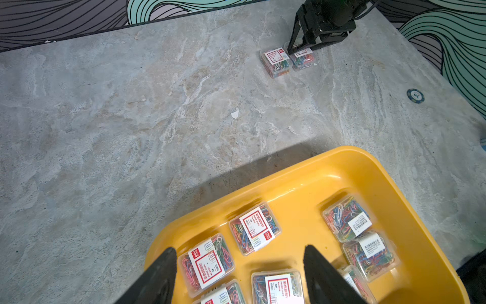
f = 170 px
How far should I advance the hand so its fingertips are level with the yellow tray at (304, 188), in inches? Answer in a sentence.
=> To be level with the yellow tray at (304, 188), the gripper must still advance 7.3 inches.
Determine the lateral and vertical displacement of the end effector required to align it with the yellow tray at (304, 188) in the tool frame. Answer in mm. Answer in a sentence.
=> In the gripper frame, pointing the fingers straight at the yellow tray at (304, 188) calls for a shift of 116 millimetres right and 99 millimetres down.
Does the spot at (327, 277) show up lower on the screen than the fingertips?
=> Yes.
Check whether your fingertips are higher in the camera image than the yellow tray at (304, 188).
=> No.
